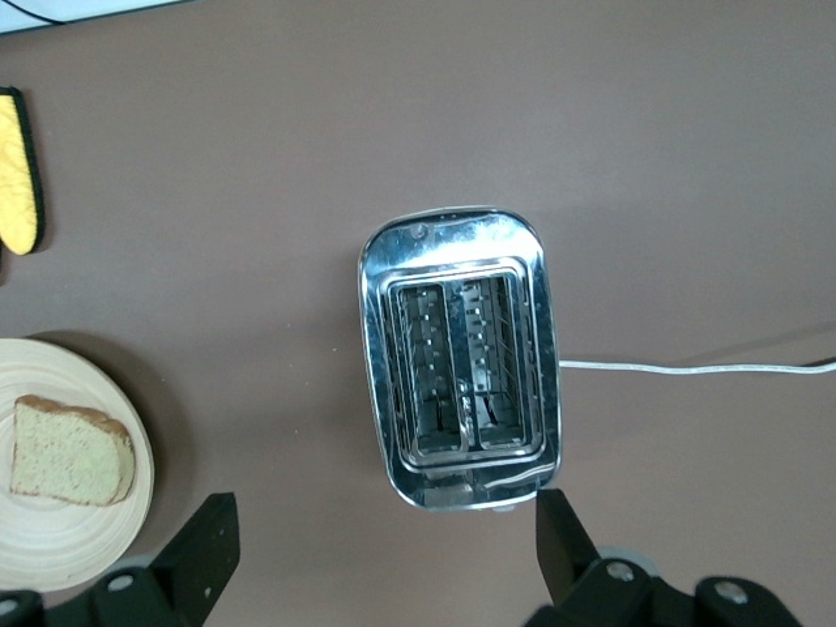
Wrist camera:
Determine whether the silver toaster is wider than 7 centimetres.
Yes.
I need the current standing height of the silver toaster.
18.5 centimetres.
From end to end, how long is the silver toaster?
24.6 centimetres.
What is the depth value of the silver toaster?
40.9 centimetres.
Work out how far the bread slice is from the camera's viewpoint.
58.3 centimetres.
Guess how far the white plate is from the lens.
61.0 centimetres.
